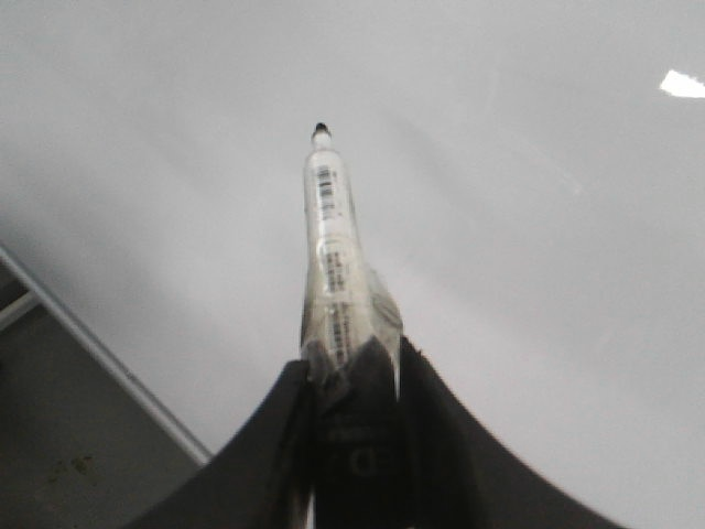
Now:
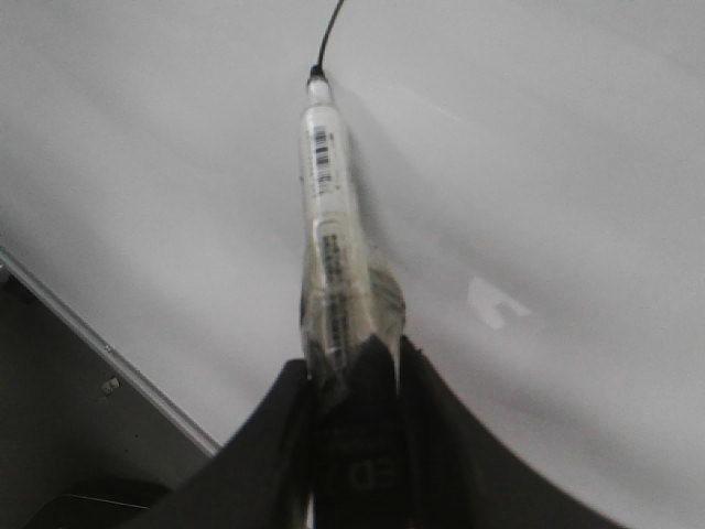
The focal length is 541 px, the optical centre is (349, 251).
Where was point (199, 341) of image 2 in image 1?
[221, 355]
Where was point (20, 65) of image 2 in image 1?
[123, 148]
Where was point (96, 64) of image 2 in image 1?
[188, 151]
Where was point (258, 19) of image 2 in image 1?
[310, 132]
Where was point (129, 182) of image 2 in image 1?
[192, 231]
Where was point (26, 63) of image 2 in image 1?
[130, 147]
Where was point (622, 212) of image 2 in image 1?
[509, 245]
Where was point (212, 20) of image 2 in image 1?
[280, 130]
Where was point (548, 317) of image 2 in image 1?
[471, 312]
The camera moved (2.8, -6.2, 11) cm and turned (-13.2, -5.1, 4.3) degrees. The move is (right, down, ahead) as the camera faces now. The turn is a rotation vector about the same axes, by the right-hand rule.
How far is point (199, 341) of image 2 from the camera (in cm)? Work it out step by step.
In image 1: (221, 355)
Lens distortion: small
With the camera's turn undone = (221, 355) rotated by (13.2, 5.1, -4.3) degrees = (276, 236)
Parallax in y = 236 − 341 = -105 px
Pixels from centre = 236 − 251 = -15 px
Depth = (focal length × move down − pixels from centre × move ahead) / parallax = (541 × (-6.2) − (-15) × 11) / (-105) = (-3354.2 − (-165)) / (-105) = -3189.2 / (-105) = 30.4 cm
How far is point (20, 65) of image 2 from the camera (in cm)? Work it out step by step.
In image 1: (123, 148)
Lens distortion: small
With the camera's turn undone = (123, 148) rotated by (13.2, 5.1, -4.3) degrees = (152, 33)
Parallax in x = 152 − 20 = 132 px
Pixels from centre = 152 − 349 = -197 px
Depth = (focal length × move right − pixels from centre × move ahead) / parallax = (541 × 2.8 − (-197) × 11) / 132 = (1514.8 − (-2167)) / 132 = 3681.8 / 132 = 27.9 cm
